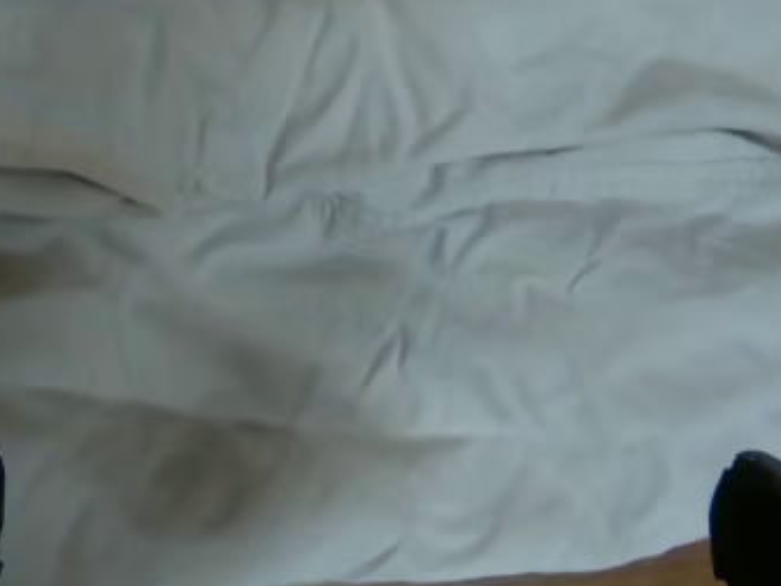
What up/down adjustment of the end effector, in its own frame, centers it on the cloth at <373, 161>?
3.2 centimeters down
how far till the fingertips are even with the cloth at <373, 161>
18.5 centimeters
